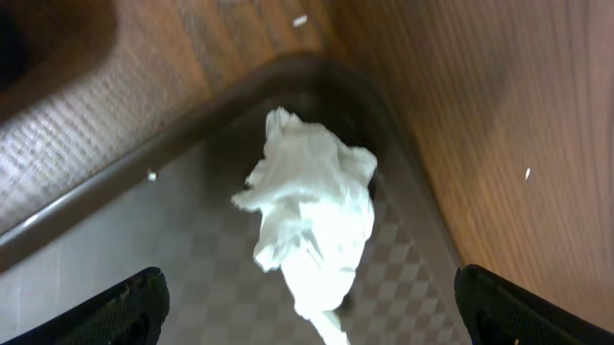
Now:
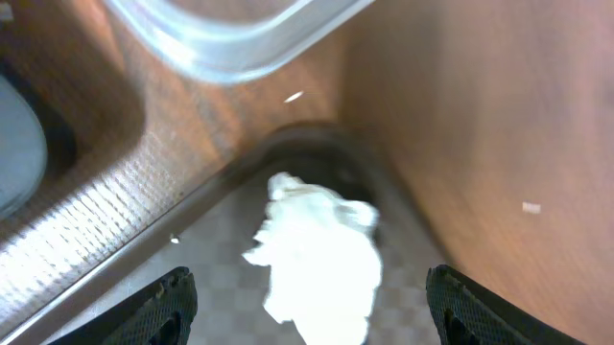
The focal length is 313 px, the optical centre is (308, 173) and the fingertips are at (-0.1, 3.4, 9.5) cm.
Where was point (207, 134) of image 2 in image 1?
[195, 54]
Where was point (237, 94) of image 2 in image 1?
[232, 9]
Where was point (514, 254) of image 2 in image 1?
[505, 218]
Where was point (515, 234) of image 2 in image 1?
[511, 200]
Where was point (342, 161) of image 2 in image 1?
[348, 102]
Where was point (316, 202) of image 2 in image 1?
[319, 145]
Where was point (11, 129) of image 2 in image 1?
out of view
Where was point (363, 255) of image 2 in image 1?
[359, 210]
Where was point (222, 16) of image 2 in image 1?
out of view
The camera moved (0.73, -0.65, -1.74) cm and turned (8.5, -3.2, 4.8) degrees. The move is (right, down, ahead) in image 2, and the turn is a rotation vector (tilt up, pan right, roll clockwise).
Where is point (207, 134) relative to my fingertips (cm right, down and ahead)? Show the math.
Same point in image 1: (195, 54)
Lens distortion: small
Without the rotation = (195, 54) rotated by (-8.5, 3.2, -4.8) degrees = (211, 115)
Parallax in y = 115 - 134 = -19 px
Pixels from centre = 115 - 173 = -58 px
Depth = (focal length * move down - pixels from centre * move ahead) / parallax = (313 * (-0.65) - (-58) * (-1.74)) / (-19) = (-203.45 - 100.92) / (-19) = -304.37 / (-19) = 16.0 cm
Right of the camera = (x - centre x) * depth / focal length = (207 - 308) * 16.0 / 313 = -5.2 cm
Down from the camera = (y - centre y) * depth / focal length = (134 - 173) * 16.0 / 313 = -2.0 cm
Offset = (right, down, depth) - fingertips = (-5.2, -2.0, 16.0) - (-0.1, 3.4, 9.5) = (-5.1, -5.4, 6.5) cm
Between the fingers? no
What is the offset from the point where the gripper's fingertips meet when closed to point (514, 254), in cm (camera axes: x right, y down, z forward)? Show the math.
Same point in image 1: (505, 218)
Lens distortion: small
Without the rotation = (505, 218) rotated by (-8.5, 3.2, -4.8) degrees = (542, 251)
Parallax in x = 542 - 514 = 28 px
Pixels from centre = 542 - 308 = 234 px
Depth = (focal length * move right - pixels from centre * move ahead) / parallax = (313 * 0.73 - 234 * (-1.74)) / 28 = (228.49 - (-407.16)) / 28 = 635.65 / 28 = 22.7 cm
Right of the camera ≈ 15.1 cm
Down from the camera ≈ 6.0 cm
Offset = (right, down, depth) - fingertips = (15.1, 6.0, 22.7) - (-0.1, 3.4, 9.5) = (15.2, 2.6, 13.2) cm
Between the fingers? no
